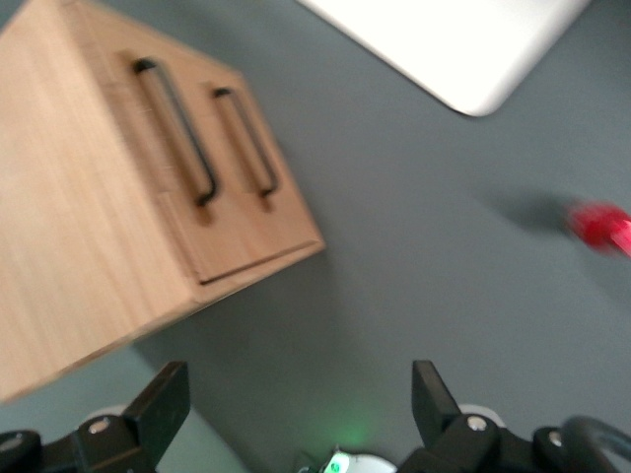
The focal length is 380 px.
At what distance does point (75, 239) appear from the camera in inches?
14.93

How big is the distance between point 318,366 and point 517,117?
52.4 centimetres

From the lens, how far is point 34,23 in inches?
14.28

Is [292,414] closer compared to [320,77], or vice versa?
[320,77]

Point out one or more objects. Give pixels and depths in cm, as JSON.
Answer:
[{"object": "light oak cabinet", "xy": [69, 197], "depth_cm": 37.5}]

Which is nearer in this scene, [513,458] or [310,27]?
[513,458]

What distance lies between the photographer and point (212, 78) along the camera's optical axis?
564mm

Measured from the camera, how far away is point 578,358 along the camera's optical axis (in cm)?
55.3

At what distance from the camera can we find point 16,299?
1.388ft

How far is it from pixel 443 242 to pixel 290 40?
0.409 metres

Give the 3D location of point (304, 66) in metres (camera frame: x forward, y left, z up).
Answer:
(0.616, 0.026, 0.278)

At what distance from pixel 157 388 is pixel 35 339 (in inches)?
15.95

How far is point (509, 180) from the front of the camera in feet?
1.791

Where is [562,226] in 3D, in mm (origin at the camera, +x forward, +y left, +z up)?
(532, -343, 15)

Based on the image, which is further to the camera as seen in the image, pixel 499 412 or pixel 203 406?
pixel 203 406

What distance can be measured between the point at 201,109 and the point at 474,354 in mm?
546

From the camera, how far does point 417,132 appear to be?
577mm

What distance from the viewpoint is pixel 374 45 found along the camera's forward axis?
0.573m
